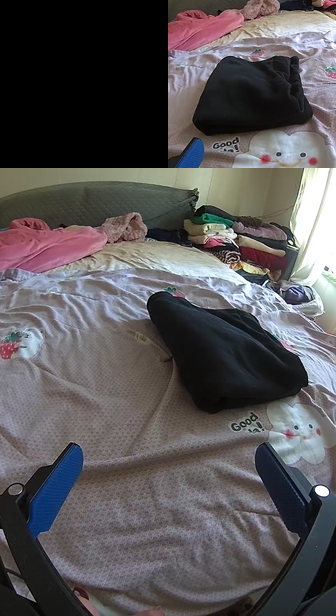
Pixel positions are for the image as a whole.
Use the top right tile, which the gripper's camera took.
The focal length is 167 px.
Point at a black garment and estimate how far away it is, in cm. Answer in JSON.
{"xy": [253, 94], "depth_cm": 26.8}
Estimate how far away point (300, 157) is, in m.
0.21
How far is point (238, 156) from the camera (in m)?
0.23
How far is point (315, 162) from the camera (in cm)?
20.4
